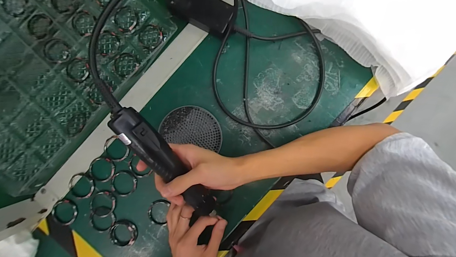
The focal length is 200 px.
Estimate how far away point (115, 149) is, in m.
0.374
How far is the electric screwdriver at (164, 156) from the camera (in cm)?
28.6
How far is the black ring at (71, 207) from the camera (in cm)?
38.0
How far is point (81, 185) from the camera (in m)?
0.376
